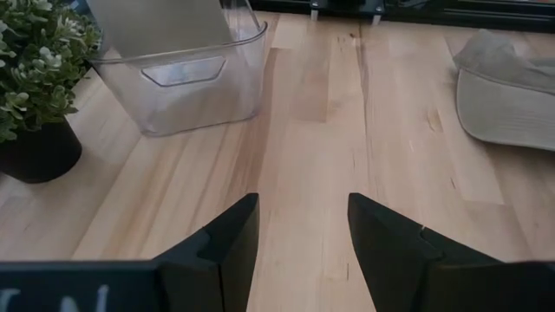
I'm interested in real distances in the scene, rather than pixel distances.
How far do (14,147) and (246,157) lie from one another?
7.95 inches

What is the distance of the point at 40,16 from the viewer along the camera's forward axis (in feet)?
0.655

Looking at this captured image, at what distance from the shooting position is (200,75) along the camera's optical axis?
0.269m

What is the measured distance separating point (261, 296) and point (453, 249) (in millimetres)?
191

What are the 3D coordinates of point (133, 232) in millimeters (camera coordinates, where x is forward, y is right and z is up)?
(253, -132, -67)

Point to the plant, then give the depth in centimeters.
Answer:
[35, 87], 18.8 centimeters

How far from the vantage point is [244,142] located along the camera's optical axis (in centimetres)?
32.1

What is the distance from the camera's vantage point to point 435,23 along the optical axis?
19.66 inches

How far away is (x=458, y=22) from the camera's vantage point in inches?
19.42

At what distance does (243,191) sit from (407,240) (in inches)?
8.86

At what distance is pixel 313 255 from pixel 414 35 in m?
0.430

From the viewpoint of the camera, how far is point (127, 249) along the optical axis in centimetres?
24.3

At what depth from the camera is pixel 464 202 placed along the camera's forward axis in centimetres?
27.8

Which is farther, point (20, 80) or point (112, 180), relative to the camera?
point (112, 180)

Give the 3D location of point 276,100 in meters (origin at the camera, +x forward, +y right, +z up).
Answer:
(0.367, -0.005, 0.077)

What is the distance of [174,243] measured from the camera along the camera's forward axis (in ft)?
0.811

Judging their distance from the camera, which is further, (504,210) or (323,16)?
(323,16)

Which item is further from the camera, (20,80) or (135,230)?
(135,230)
